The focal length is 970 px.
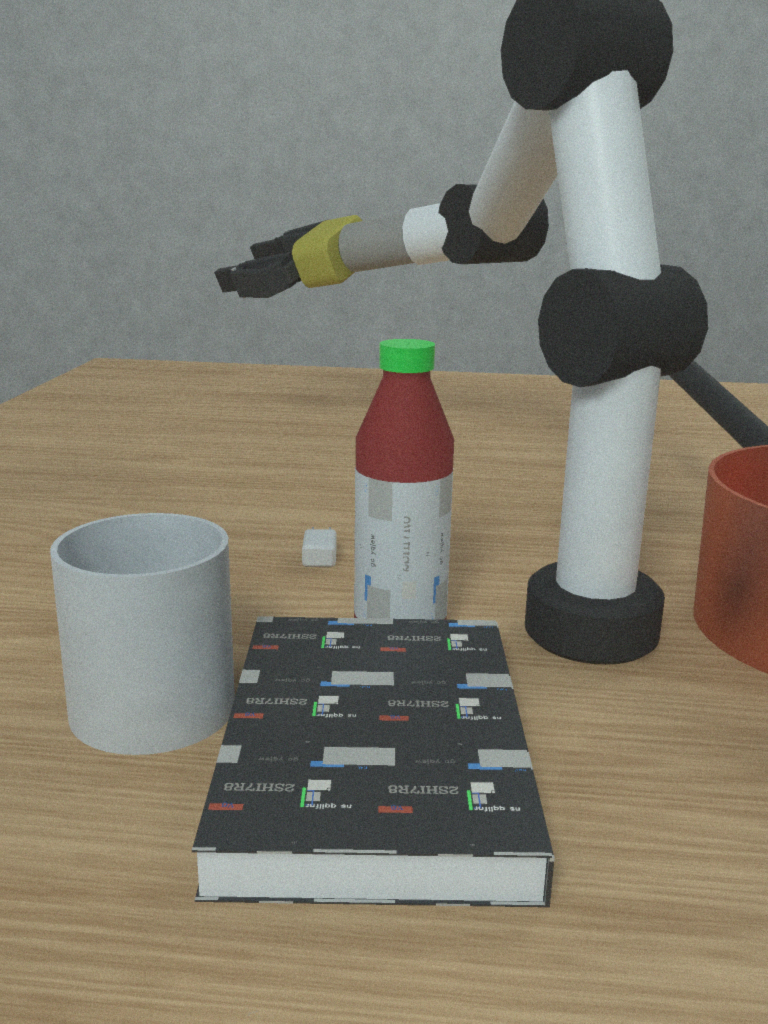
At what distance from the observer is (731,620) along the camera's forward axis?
557 mm

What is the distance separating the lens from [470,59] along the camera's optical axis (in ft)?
11.193

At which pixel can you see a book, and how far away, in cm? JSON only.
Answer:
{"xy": [374, 771], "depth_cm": 40.8}

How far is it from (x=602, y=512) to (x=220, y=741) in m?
0.237

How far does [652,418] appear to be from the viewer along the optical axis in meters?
0.523

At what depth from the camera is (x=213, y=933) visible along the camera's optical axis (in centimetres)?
35.3

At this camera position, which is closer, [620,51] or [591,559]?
[620,51]

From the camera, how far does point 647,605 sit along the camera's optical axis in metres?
0.545

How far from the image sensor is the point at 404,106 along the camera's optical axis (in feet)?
11.311

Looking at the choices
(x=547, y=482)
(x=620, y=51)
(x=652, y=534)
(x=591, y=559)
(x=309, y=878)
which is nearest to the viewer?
(x=309, y=878)

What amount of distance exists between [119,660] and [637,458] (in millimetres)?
288

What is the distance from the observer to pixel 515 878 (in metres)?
0.366

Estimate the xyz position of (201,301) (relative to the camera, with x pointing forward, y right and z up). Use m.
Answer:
(3.625, -0.684, 0.789)

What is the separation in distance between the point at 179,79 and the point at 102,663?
3.369 m

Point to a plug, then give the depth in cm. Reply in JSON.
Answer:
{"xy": [319, 548], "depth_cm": 66.7}

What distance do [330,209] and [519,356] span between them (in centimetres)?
91.5

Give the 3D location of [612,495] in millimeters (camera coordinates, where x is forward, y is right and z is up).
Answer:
(528, 125, 9)

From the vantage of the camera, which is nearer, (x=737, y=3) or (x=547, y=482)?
(x=547, y=482)

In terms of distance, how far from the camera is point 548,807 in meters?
0.426
